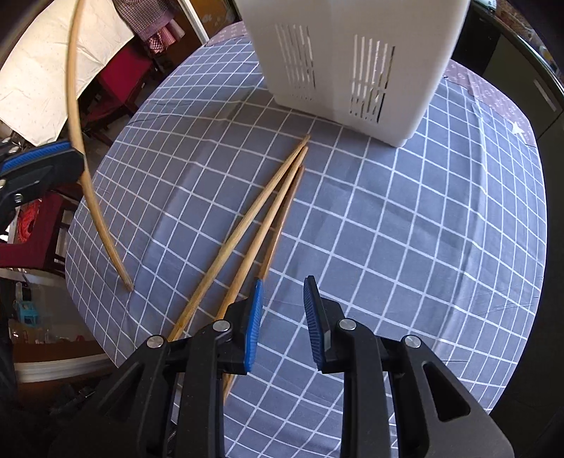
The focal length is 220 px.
1. If you stretched a string from the checked cloth located at (423,229) straight to the spot at pixel (163,124), how long would it be?
29.9 cm
2. Which is further into the scene, the spot at pixel (210,252) or the spot at pixel (271,339)?
the spot at pixel (210,252)
3. Q: distance between the spot at pixel (271,339) and the spot at pixel (210,252)?
8.3 cm
4. Depth reading at the spot at pixel (169,334)?
15.8 cm
